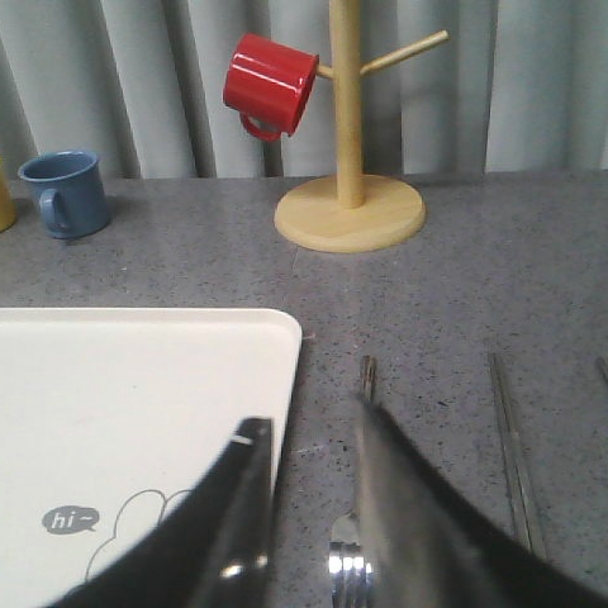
How far off are the gripper fingertips from the silver fork at (350,570)? Report lengths in centimetres. 22.1 cm
